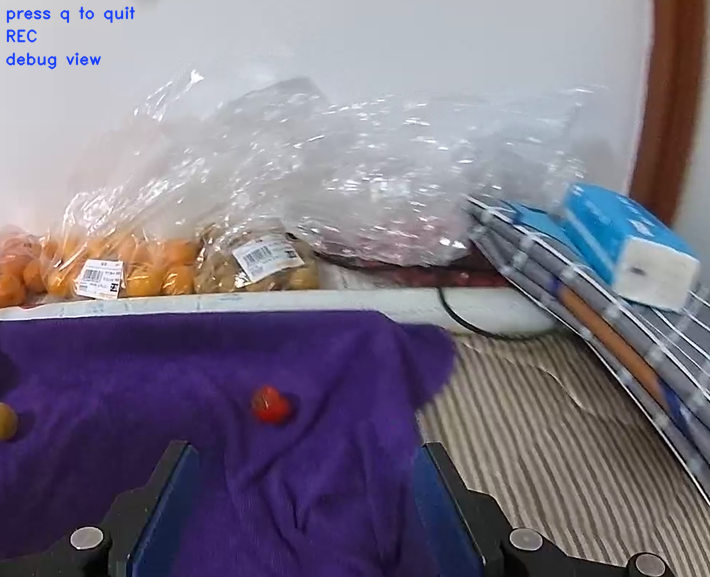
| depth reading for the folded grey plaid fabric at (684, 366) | 23.7 centimeters |
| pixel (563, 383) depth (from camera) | 31.6 centimeters |
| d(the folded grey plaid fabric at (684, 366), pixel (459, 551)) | 25.7 centimeters |
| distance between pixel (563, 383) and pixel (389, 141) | 25.7 centimeters |
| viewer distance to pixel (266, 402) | 26.1 centimeters |
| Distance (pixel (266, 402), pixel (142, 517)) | 19.2 centimeters |
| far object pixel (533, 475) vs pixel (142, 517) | pixel (533, 475) |
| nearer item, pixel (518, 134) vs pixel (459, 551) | pixel (459, 551) |
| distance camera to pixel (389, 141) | 40.1 centimeters |
